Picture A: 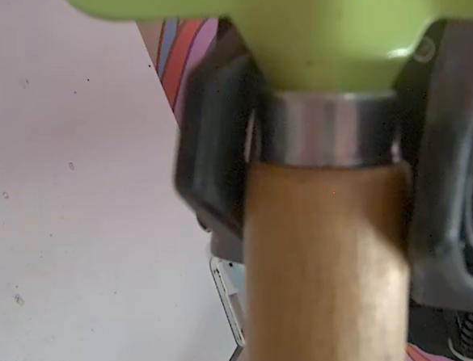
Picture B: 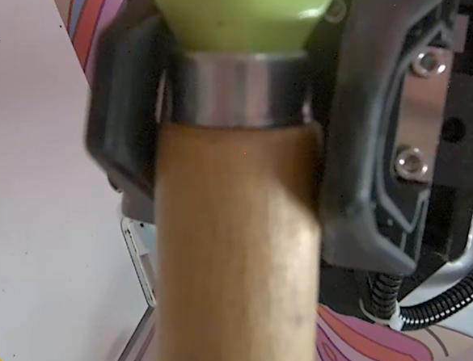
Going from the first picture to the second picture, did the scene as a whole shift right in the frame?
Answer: No
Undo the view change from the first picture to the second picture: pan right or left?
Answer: Left
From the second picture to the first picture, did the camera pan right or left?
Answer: Left
